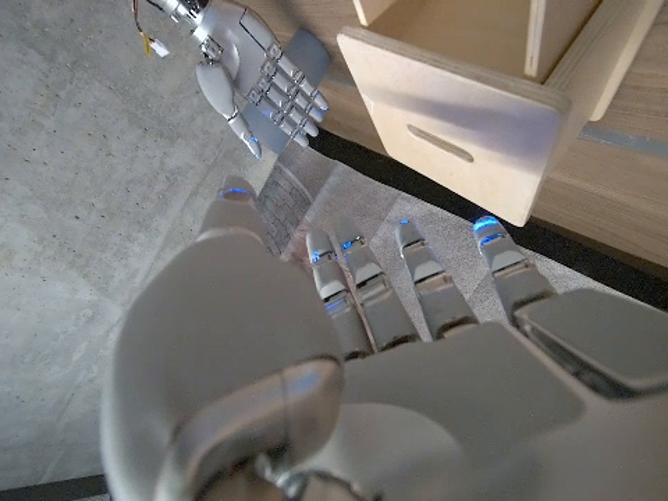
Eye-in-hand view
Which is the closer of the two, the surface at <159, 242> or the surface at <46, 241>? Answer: The surface at <46, 241> is closest.
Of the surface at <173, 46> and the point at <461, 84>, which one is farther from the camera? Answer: My answer is the surface at <173, 46>.
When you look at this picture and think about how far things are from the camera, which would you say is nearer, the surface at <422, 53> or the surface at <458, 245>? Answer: The closer one is the surface at <422, 53>.
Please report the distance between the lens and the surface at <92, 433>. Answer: It's roughly 107.5 cm from the lens.
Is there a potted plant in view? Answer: No
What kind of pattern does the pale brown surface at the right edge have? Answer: Wood grain
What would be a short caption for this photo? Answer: Two robotic hands near a wooden box
